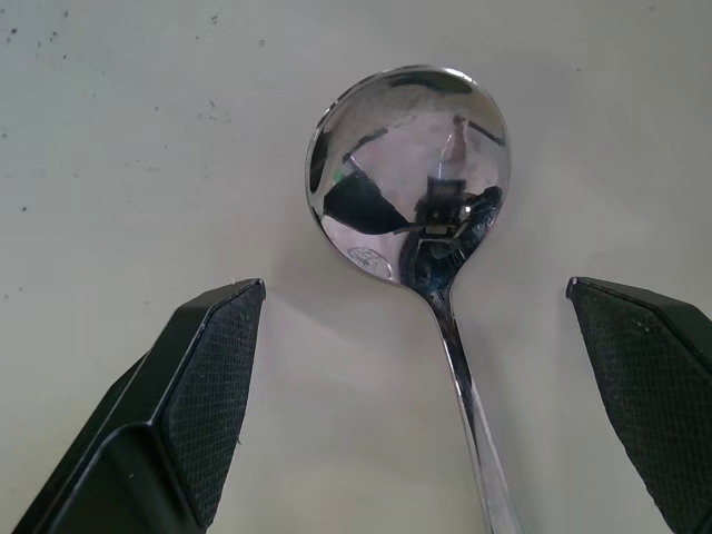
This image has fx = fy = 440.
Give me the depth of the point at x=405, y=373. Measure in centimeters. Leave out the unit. 11.2
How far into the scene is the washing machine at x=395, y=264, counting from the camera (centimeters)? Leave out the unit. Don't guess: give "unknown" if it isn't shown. unknown
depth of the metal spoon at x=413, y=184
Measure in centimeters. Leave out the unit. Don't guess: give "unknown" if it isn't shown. 9.7
